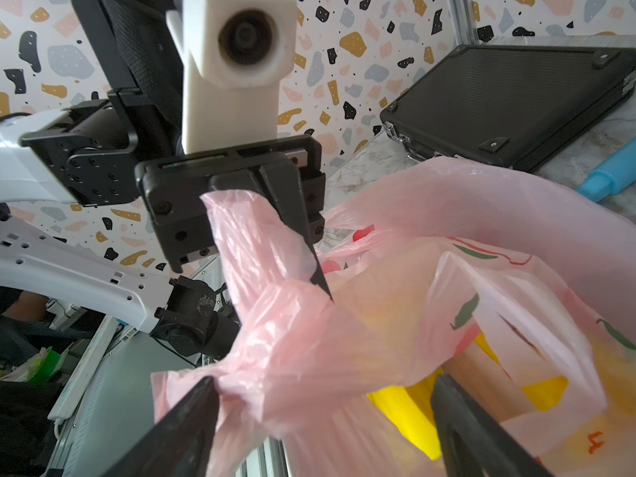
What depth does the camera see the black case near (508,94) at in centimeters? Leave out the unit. 36.3
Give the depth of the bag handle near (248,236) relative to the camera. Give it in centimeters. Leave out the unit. 10.8
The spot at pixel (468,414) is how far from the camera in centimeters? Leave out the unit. 7.3
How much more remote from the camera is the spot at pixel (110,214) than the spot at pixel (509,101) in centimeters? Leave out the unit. 26.0
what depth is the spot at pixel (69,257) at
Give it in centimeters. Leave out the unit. 33.3
